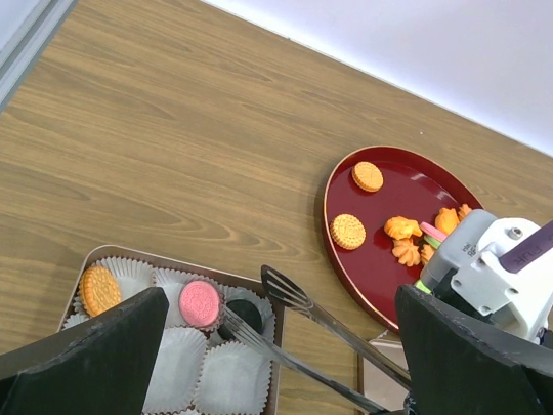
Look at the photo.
If a scanner read this picture from top to bottom, which of the plain orange cookie located at <368, 176> or the pink cookie located at <200, 299> would get scanned last? the pink cookie
Seen from the camera, is the motion right or left when the hand shifts sideways from where the plain orange cookie located at <368, 176> is to where the pink cookie located at <200, 299> is? left
If the photo were flipped upside down, which of the pink cookie located at <200, 299> or the plain orange cookie located at <368, 176> would end up nearer the bottom edge? the plain orange cookie
On a mirror-reversed display of this view, which side of the plain orange cookie located at <368, 176> would the pink cookie located at <200, 299> show up on, left or right? right
A robot must reject the incorrect claim about distance to the camera. Which does it reject: the plain orange cookie located at <368, 176> is nearer or the pink cookie located at <200, 299> is nearer? the plain orange cookie is nearer
If a photographer sorted just the pink cookie located at <200, 299> and the plain orange cookie located at <368, 176> into near and far layers, would the plain orange cookie located at <368, 176> go in the foreground or the background? the background
